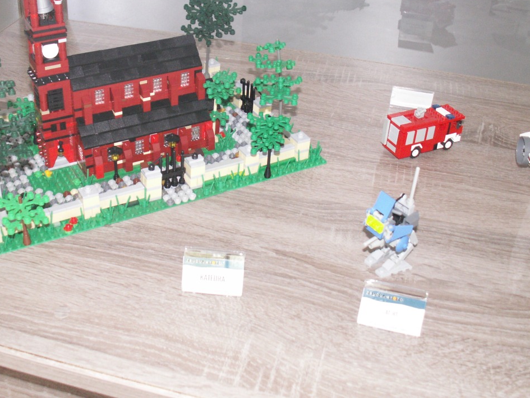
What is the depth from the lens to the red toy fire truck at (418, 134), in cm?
78.8
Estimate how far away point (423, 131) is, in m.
0.769
